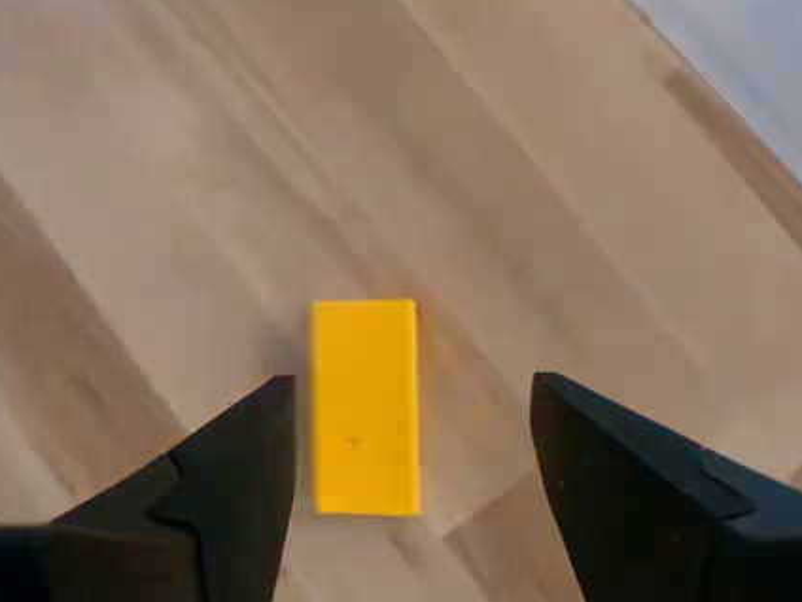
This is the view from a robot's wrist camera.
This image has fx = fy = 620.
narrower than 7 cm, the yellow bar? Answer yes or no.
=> yes
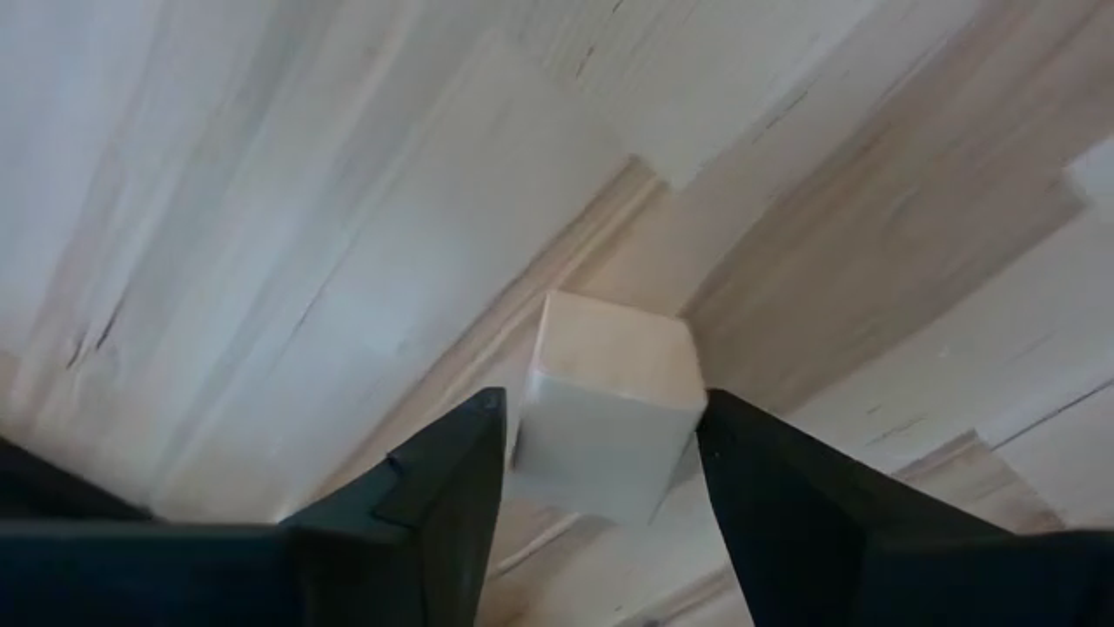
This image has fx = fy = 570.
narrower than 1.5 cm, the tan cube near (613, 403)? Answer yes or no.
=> no
